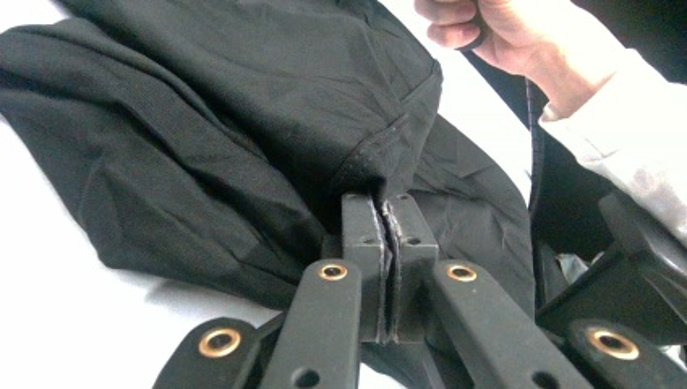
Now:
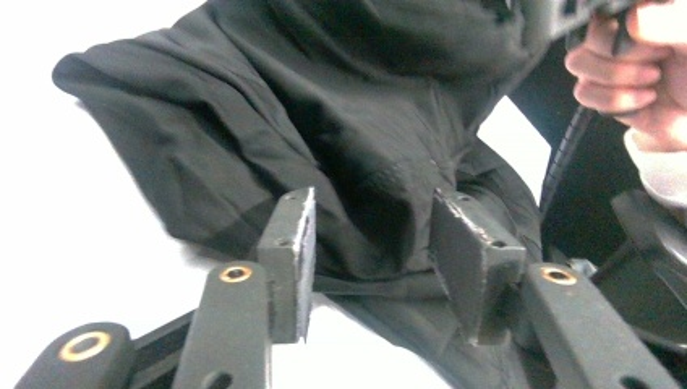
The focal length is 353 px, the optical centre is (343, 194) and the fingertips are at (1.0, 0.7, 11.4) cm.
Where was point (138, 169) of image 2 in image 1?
[66, 188]
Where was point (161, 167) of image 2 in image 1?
[92, 184]
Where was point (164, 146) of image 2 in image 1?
[94, 158]
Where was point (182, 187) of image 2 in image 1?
[117, 204]
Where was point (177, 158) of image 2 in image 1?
[109, 170]
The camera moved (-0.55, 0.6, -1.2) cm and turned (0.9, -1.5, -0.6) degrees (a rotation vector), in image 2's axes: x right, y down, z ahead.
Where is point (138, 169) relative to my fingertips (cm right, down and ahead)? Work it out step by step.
In image 1: (66, 188)
Lens distortion: small
Without the rotation = (66, 188) rotated by (-0.9, 1.5, 0.6) degrees = (81, 191)
Shift in x = 81 - 138 = -57 px
Pixels from centre = 81 - 343 = -262 px
Depth = (focal length * move right - pixels from centre * move ahead) / shift = (353 * (-0.55) - (-262) * (-1.2)) / (-57) = (-194.15 - 314.4) / (-57) = -508.55 / (-57) = 8.9 cm
Right of the camera = (x - centre x) * depth / focal length = (138 - 343) * 8.9 / 353 = -5.2 cm
Down from the camera = (y - centre y) * depth / focal length = (169 - 194) * 8.9 / 353 = -0.6 cm
From the fingertips = (right, down, depth) - fingertips = (-5.2, -0.6, 8.9) - (1.0, 0.7, 11.4) = (-6.2, -1.3, -2.5) cm
Between the fingers? no
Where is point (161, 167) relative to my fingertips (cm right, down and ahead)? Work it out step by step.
In image 1: (92, 184)
Lens distortion: small
Without the rotation = (92, 184) rotated by (-0.9, 1.5, 0.6) degrees = (106, 187)
Shift in x = 106 - 161 = -55 px
Pixels from centre = 106 - 343 = -237 px
Depth = (focal length * move right - pixels from centre * move ahead) / shift = (353 * (-0.55) - (-237) * (-1.2)) / (-55) = (-194.15 - 284.4) / (-55) = -478.55 / (-55) = 8.7 cm
Right of the camera = (x - centre x) * depth / focal length = (161 - 343) * 8.7 / 353 = -4.5 cm
Down from the camera = (y - centre y) * depth / focal length = (167 - 194) * 8.7 / 353 = -0.7 cm
From the fingertips = (right, down, depth) - fingertips = (-4.5, -0.7, 8.7) - (1.0, 0.7, 11.4) = (-5.5, -1.4, -2.7) cm
Between the fingers? no
